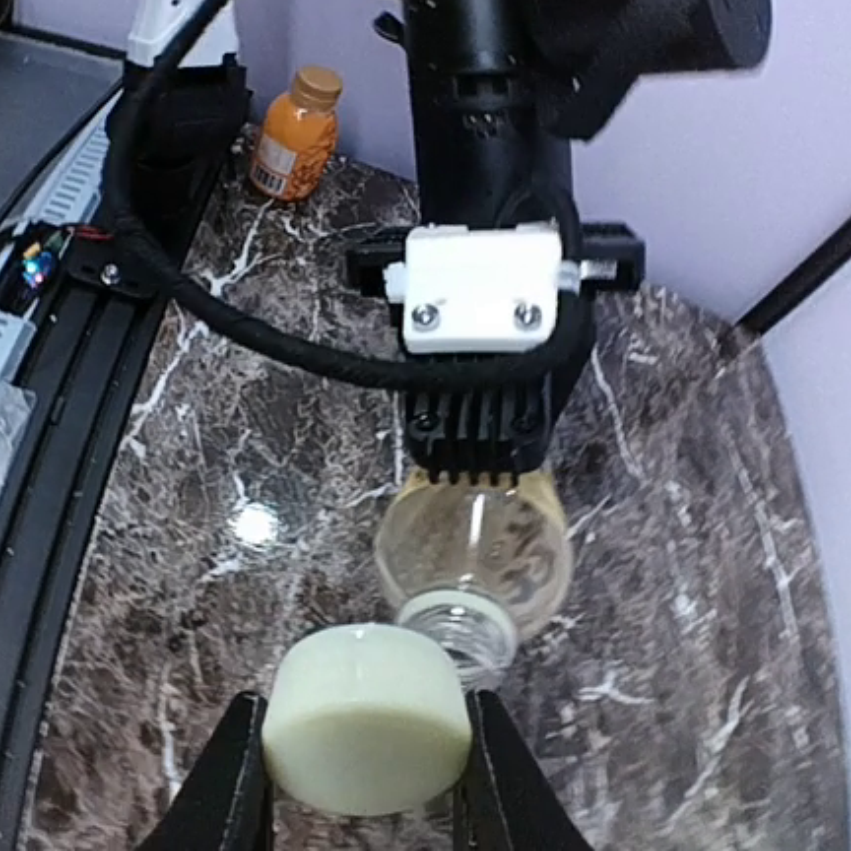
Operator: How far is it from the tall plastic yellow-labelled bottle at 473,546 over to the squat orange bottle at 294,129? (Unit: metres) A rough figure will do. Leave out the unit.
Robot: 0.44
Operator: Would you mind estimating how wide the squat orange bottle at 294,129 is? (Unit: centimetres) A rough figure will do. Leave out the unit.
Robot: 6
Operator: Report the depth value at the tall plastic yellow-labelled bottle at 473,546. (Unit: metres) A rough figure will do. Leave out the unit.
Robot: 0.17
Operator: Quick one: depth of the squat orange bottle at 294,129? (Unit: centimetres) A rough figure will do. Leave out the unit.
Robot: 52
